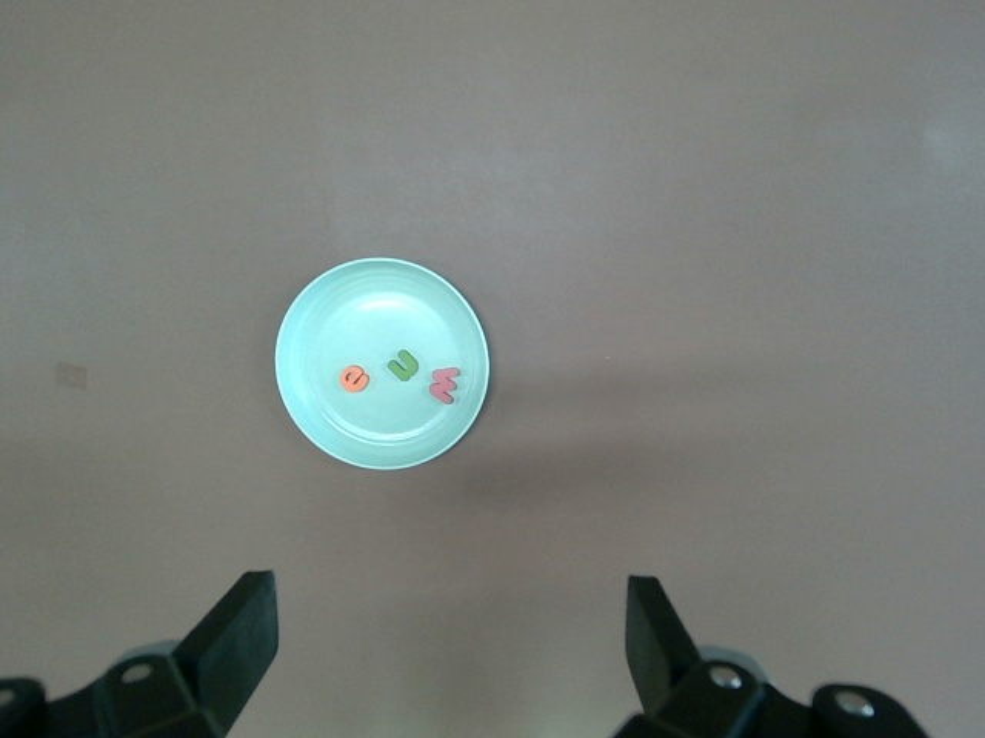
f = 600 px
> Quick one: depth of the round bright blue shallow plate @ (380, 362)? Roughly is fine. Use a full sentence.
The z-distance from the camera to the round bright blue shallow plate @ (380, 362) is 0.57 m.
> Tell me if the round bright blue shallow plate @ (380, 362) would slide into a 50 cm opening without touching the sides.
yes
